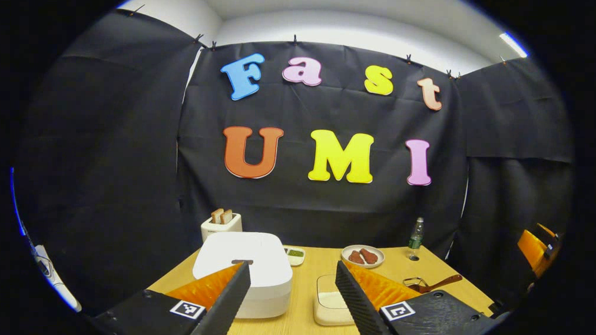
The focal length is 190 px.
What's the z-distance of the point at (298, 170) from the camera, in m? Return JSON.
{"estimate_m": 0.954}
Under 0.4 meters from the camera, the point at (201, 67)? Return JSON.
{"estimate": false}
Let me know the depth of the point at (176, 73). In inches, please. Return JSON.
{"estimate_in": 30.9}
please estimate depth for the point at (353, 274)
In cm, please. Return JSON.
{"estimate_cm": 10.8}
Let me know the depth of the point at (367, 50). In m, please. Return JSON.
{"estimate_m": 0.976}
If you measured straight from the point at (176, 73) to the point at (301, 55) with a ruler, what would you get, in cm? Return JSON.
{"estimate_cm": 76.2}
